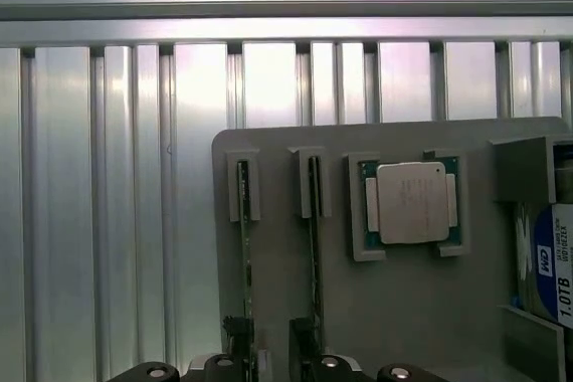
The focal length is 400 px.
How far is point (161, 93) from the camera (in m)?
0.230
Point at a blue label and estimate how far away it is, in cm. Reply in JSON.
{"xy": [551, 276], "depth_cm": 19.5}
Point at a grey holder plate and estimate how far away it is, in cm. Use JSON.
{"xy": [332, 310], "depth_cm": 22.0}
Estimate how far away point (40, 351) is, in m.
0.223
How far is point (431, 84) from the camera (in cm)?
23.5
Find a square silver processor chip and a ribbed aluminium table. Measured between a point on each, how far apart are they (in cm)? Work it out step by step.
Square silver processor chip: at (411, 203), depth ~ 21.0 cm
Ribbed aluminium table: at (61, 239), depth ~ 22.4 cm
Gap in the image plane ~ 19.4 cm
Depth gap = 22.4 - 21.0 = 1.4 cm
Straight-line distance = sqrt(gap in the image plane**2 + depth gap**2) = sqrt(19.4**2 + 1.4**2) = 19.5 cm
